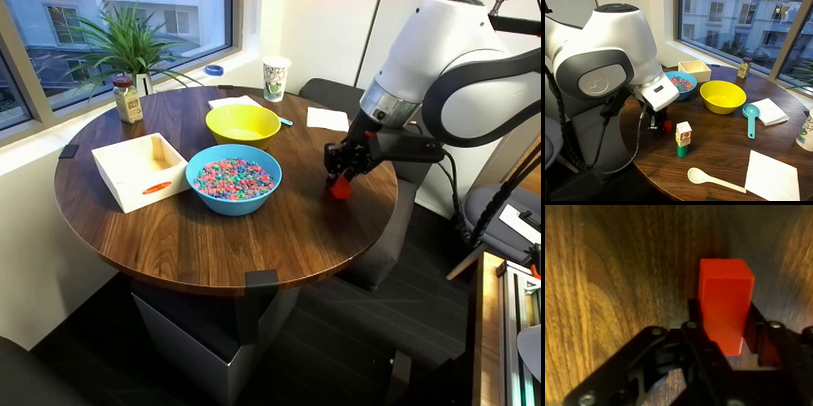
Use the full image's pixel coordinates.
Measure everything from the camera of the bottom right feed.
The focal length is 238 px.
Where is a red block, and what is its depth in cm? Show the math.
Pixel: (726, 293)
Opposite edges: (699, 305), (749, 308)
Size in the image = √((749 − 699)² + (308 − 305)²) = 50 px
Physical size ≈ 3.1 cm
Depth = focal length × physical size ÷ size in the image = 238 × 3.1 ÷ 50 = 14.8 cm
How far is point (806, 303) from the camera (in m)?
0.202
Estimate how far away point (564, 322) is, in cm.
17.2
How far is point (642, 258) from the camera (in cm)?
15.8
